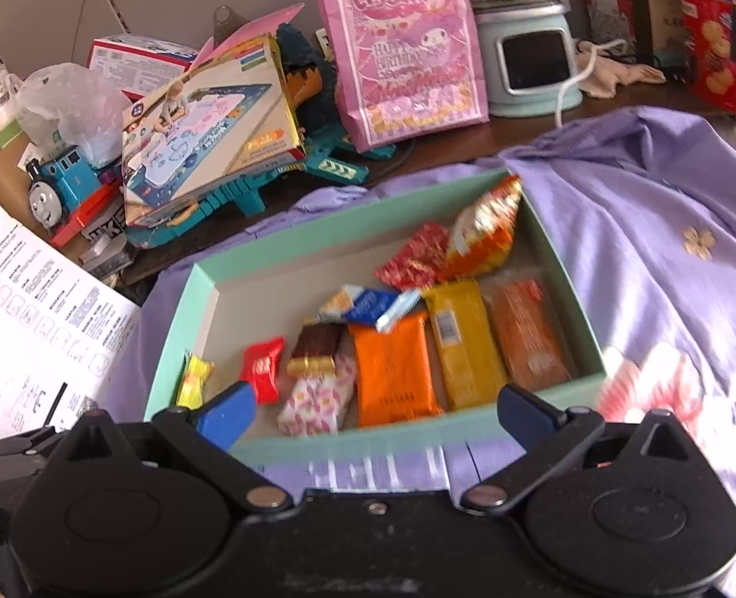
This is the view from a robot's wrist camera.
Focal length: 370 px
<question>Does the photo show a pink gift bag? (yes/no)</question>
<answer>Yes</answer>
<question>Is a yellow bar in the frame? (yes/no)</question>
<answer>Yes</answer>
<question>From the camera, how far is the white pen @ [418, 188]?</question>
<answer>No white pen in view, so I can't say.</answer>
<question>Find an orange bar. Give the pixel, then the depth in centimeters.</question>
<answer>[392, 371], 28.8 cm</answer>
